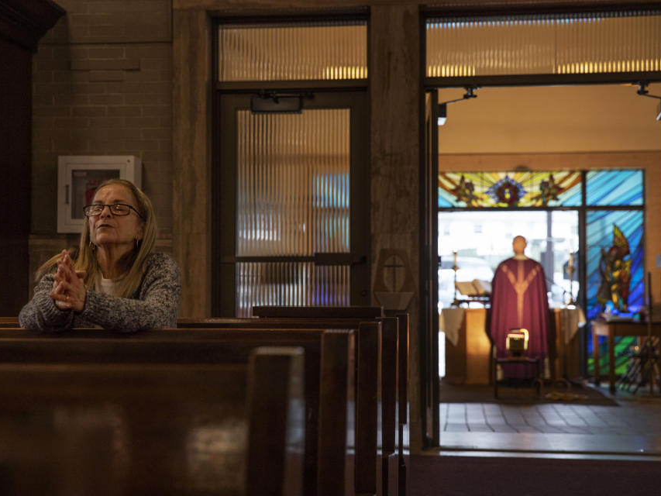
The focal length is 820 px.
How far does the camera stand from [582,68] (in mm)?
5098

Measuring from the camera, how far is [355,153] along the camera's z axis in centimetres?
521

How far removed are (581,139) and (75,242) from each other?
699 centimetres

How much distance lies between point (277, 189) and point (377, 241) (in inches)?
29.5

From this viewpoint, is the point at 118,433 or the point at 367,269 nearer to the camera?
the point at 118,433

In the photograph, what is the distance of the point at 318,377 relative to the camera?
1514 millimetres

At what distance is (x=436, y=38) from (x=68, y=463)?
444 centimetres

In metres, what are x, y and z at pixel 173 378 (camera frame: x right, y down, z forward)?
(-0.22, 0.18, 1.15)

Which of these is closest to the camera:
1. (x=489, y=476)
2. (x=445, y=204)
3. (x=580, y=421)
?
(x=489, y=476)

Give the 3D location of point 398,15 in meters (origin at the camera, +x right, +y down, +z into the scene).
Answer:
(0.42, -1.42, 5.02)

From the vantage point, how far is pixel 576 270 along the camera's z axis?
33.1ft

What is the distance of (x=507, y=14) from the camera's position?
16.8 ft

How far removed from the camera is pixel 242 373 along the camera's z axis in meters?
1.13

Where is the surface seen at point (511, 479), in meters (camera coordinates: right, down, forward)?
(0.93, 1.19, 4.26)

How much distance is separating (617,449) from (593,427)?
38.6 inches

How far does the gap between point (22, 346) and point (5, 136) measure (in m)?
3.93

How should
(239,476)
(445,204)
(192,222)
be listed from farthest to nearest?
(445,204)
(192,222)
(239,476)

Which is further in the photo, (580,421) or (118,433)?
(580,421)

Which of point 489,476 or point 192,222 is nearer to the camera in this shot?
point 489,476

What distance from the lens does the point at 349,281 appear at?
517cm

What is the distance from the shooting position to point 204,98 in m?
5.13

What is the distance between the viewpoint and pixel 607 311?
9823 mm

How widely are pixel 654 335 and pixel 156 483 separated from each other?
25.6ft
